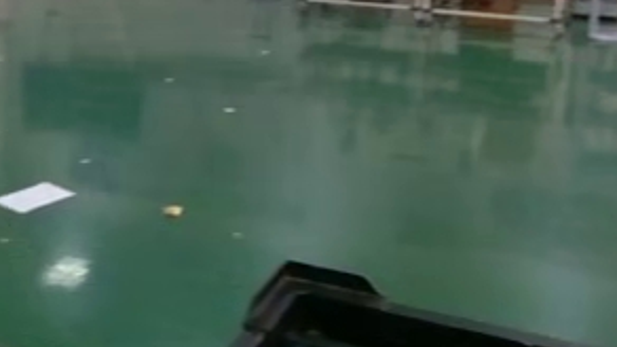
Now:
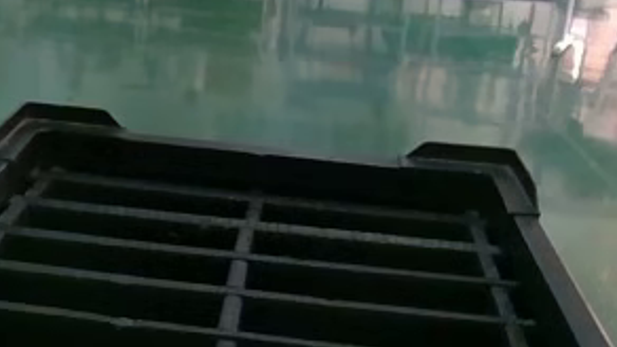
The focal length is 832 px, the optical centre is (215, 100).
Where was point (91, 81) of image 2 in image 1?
[363, 142]
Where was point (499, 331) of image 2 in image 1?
out of view
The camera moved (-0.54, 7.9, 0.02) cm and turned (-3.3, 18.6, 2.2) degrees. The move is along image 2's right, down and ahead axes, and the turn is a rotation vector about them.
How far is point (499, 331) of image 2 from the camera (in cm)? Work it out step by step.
Same point in image 1: out of view, so can't triangulate
Depth by eye ≈ 40.5 cm
